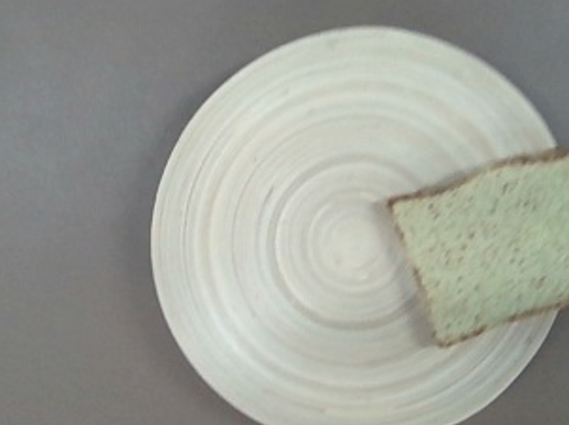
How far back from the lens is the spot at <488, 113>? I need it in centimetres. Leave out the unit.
52.6
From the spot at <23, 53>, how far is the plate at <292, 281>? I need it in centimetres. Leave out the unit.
26.4
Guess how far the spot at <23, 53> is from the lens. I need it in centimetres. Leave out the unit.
55.2
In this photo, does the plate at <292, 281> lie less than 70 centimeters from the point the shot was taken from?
yes
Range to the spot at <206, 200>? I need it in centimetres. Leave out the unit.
53.7
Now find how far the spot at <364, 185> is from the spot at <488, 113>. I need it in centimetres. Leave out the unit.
10.0
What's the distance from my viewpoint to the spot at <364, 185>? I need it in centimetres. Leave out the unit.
55.1
